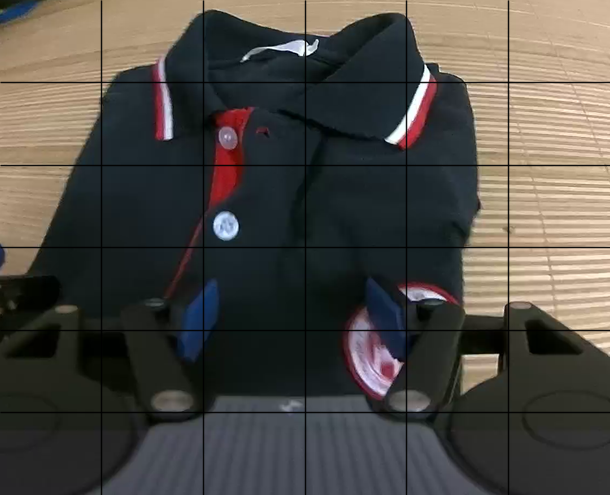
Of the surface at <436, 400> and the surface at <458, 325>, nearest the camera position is the surface at <436, 400>.
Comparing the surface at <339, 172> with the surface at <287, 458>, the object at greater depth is the surface at <339, 172>.
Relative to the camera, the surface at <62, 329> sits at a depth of 7.8 centimetres.
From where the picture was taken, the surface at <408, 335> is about 9.7 centimetres away.
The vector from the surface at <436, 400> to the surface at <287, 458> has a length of 2.8 centimetres.
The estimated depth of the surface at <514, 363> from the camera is 7.0 centimetres.
